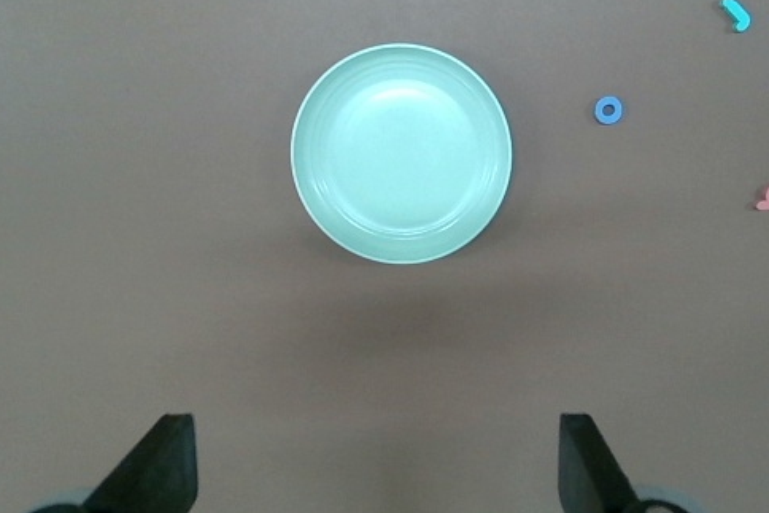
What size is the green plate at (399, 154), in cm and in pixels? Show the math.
Actual size ≈ 19.9 cm
Edge pixels: (289, 154), (512, 154)
Size in the image = 512 - 289 = 223 px
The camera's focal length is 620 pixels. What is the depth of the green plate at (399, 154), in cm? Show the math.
Depth = focal length × actual size / size in the image = 620 × 19.9 / 223 = 55.3 cm
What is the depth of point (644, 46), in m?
0.55
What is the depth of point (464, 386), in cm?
61.2
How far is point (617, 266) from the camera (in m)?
0.59
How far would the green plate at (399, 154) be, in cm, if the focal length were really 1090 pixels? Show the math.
Depth = focal length × actual size / size in the image = 1090 × 19.9 / 223 = 97.3 cm
